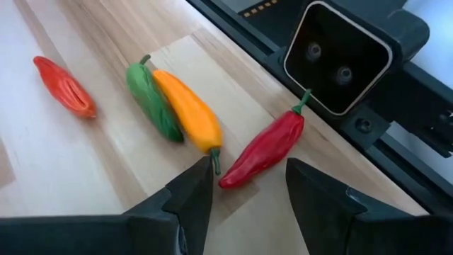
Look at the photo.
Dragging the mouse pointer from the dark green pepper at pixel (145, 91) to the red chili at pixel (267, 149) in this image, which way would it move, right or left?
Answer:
Right
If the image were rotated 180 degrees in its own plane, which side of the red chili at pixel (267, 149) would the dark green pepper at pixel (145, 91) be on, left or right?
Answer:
Right
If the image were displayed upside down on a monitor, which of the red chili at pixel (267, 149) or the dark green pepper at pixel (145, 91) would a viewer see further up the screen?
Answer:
The red chili
